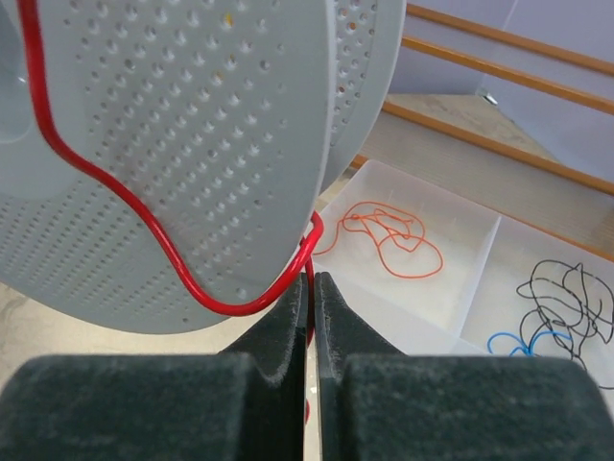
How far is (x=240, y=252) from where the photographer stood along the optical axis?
0.11 meters

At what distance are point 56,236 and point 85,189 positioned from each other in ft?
0.10

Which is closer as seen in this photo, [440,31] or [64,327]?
[64,327]

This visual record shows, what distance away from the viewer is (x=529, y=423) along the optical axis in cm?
3.0

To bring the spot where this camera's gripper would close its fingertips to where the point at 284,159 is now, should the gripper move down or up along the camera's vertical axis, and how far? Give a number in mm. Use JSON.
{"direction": "up", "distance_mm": 32}

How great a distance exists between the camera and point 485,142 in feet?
1.93

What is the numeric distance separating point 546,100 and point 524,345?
0.47 m

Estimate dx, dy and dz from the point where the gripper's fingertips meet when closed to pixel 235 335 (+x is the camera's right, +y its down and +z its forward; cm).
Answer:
(-5.8, 6.6, 18.3)

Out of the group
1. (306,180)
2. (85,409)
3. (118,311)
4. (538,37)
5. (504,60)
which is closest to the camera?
(85,409)

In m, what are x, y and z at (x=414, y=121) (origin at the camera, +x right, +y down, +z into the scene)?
(0.160, -0.161, 0.615)

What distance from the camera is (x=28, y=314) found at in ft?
1.05

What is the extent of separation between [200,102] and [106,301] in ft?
0.29

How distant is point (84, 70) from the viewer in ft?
0.29

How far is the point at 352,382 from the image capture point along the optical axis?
0.03 metres

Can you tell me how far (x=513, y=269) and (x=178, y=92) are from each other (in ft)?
1.34

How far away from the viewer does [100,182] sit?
0.11 meters

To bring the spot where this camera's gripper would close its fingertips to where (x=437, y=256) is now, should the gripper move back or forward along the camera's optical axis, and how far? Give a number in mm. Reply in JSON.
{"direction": "forward", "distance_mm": 273}

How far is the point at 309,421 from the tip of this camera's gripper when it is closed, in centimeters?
6.7

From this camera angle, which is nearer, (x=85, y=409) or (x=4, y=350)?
(x=85, y=409)

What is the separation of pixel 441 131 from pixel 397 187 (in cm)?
20.7

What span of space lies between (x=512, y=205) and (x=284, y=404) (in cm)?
53.0

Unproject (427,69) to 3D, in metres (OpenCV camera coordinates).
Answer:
(0.208, -0.278, 0.718)

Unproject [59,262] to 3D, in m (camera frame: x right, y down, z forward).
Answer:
(-0.083, 0.011, 0.140)

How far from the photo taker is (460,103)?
732 mm

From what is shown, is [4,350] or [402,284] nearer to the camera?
[4,350]

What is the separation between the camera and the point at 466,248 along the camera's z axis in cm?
43.6

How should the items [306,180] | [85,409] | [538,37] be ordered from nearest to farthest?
[85,409] → [306,180] → [538,37]
